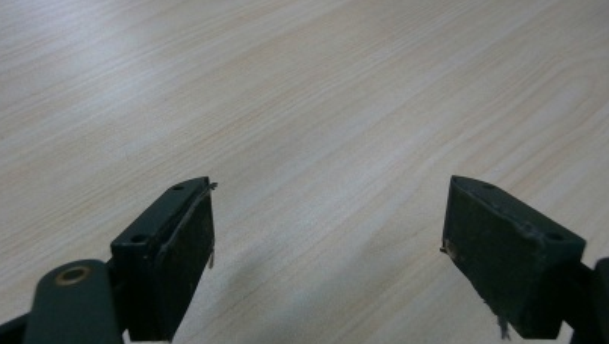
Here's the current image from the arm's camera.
Estimate the distance from the camera to the point at x=425, y=282. -> 11.7 centimetres
Estimate the distance from the camera to the point at x=256, y=328. -> 10.9 centimetres
Estimate the distance from the camera to the point at x=324, y=325. -> 11.0 centimetres
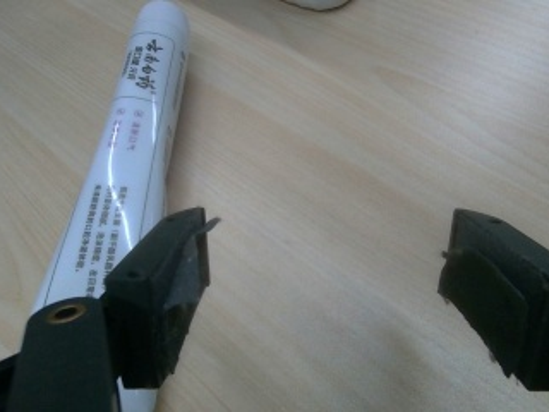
Estimate the distance from the camera to the point at x=331, y=332. -> 13.1 centimetres
Estimate the distance from the camera to the point at x=479, y=246. -> 8.0 centimetres
Estimate the distance from the camera to the point at x=307, y=395. -> 12.1 centimetres
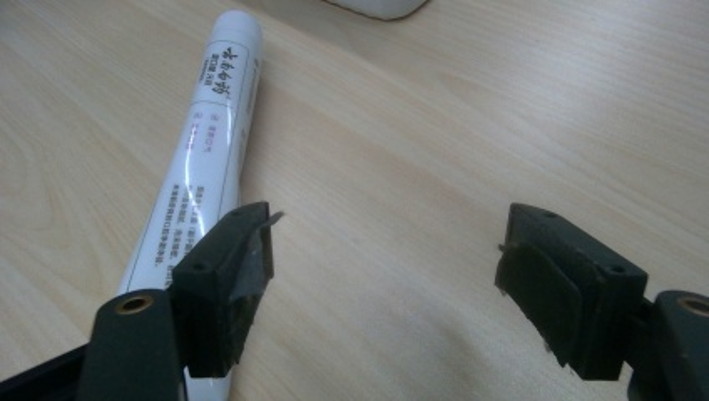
Estimate the distance from the camera to the point at x=102, y=296. -> 14.3 centimetres
Estimate the distance from the camera to the point at x=137, y=184. -> 17.3 centimetres
Estimate the distance from the camera to the point at x=223, y=350. -> 6.8 centimetres
